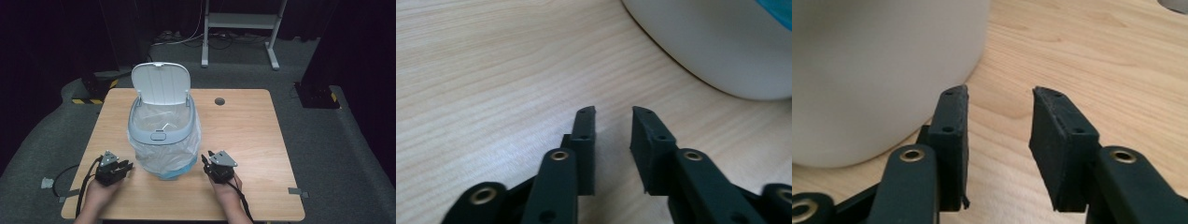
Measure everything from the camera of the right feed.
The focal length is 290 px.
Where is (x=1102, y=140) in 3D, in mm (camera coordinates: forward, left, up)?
(184, -71, -18)

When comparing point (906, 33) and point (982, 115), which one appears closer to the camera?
point (906, 33)

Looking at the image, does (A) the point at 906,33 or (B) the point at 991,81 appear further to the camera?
(B) the point at 991,81

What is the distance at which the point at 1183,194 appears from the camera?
16.3 centimetres

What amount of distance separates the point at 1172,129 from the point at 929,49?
0.166m

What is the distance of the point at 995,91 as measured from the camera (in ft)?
0.678

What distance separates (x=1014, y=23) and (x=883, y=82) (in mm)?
174

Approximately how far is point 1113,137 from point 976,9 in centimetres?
11.9

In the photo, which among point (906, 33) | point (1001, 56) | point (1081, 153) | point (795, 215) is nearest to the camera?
point (795, 215)

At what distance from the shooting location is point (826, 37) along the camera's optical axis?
0.326 feet

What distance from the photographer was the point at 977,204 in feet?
0.491

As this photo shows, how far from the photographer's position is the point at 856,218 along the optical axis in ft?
0.215

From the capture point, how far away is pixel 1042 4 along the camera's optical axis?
11.86 inches

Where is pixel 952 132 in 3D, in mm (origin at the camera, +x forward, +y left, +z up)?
(75, 10, -5)

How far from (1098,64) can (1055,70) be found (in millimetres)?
39

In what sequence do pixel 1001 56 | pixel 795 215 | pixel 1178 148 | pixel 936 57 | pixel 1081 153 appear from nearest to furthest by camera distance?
pixel 795 215 → pixel 1081 153 → pixel 936 57 → pixel 1178 148 → pixel 1001 56

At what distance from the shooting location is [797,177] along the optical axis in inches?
5.95

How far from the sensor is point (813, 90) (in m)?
0.111

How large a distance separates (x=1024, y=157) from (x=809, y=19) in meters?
0.127

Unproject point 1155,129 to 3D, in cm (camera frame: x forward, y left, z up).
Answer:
(19.4, -10.9, -1.2)

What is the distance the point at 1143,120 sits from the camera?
19.8 cm

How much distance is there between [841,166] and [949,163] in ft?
0.349

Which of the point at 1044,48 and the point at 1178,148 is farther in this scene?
the point at 1044,48
